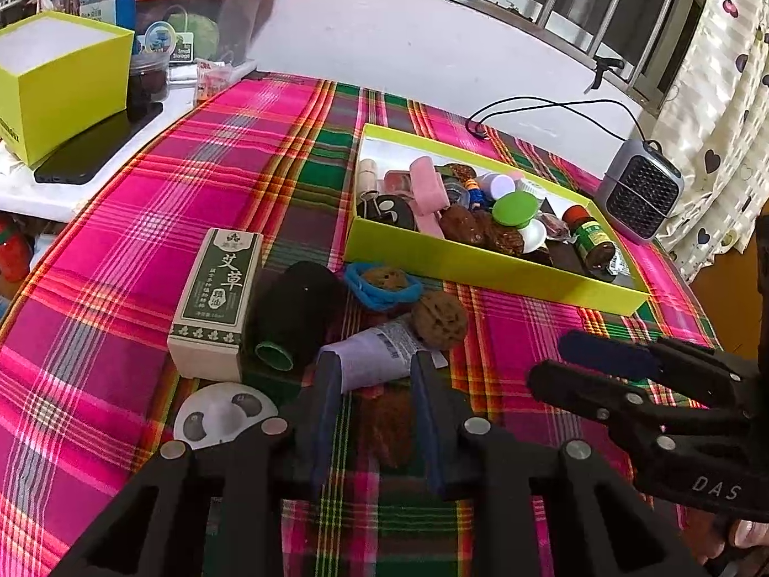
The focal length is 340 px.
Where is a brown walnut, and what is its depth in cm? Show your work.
Position in the image: (440, 320)
Edge pixels: (419, 299), (460, 343)
Span in the image = √((460 − 419)² + (343 − 299)²) = 60 px
Real span ≈ 3.2 cm
Depth = focal length × real span ÷ span in the image = 340 × 3.2 ÷ 60 = 18.1 cm
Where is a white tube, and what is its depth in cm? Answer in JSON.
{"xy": [374, 354], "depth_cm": 14.5}
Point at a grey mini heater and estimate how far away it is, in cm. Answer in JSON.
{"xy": [640, 193], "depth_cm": 35.3}
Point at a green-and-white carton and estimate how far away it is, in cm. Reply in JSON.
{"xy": [217, 296], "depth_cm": 13.3}
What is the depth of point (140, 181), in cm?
21.3
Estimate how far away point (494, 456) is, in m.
0.067
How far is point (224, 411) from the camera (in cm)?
11.2
